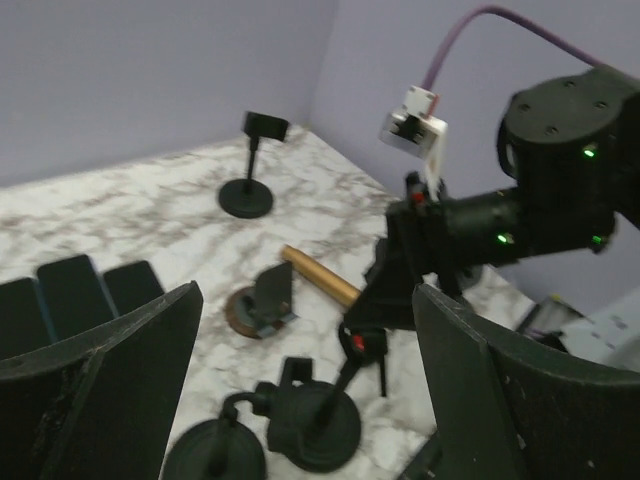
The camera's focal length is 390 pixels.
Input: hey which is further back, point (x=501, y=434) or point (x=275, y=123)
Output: Point (x=275, y=123) is the farther one.
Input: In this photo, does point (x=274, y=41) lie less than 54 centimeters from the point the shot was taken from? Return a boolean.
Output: False
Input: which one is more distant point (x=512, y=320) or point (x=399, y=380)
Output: Point (x=512, y=320), by depth.
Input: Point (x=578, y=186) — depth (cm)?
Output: Approximately 23.0 centimeters.
